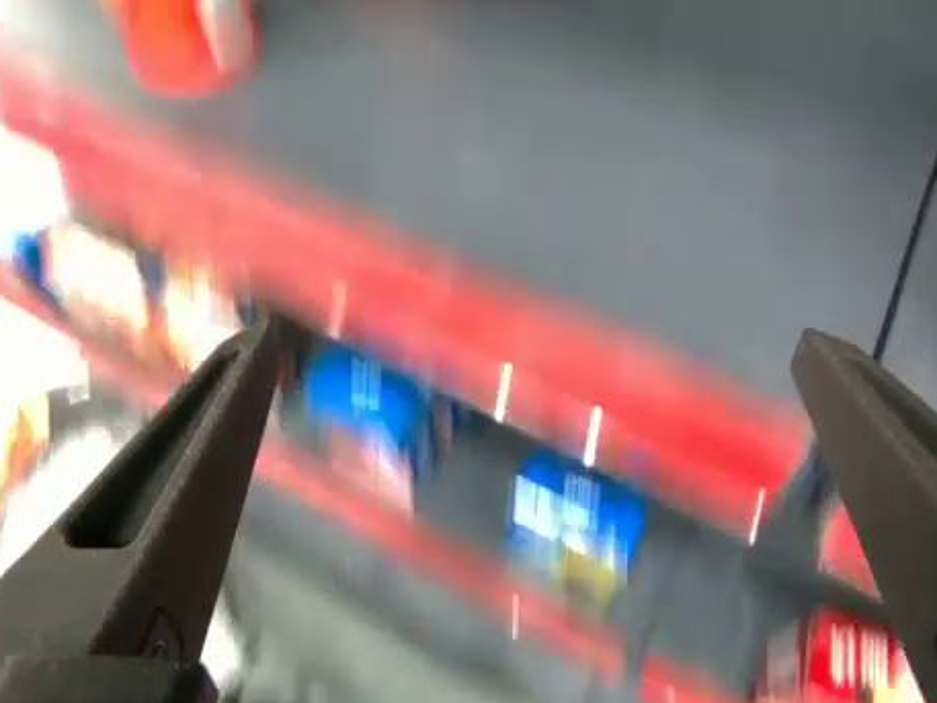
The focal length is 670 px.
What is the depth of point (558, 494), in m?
0.490
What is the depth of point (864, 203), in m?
0.254
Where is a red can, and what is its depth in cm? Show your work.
Pixel: (177, 42)
Edges: (126, 49), (257, 49)
Apparent size = 257 − 126 = 131 px
Real size ≈ 6.0 cm
Distance from the camera = focal length × real size ÷ apparent size = 670 × 6.0 ÷ 131 = 30.7 cm
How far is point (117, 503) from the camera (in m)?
0.084
